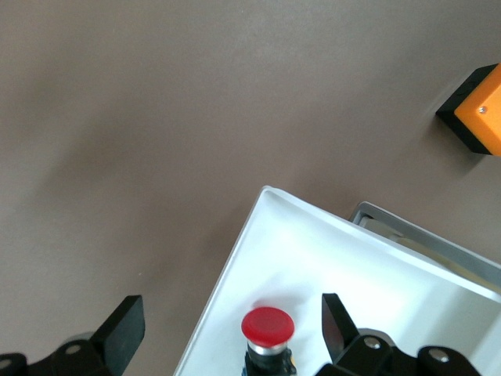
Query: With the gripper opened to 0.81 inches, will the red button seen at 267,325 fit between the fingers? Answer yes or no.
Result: No
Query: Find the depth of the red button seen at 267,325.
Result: Maybe 0.223 meters.
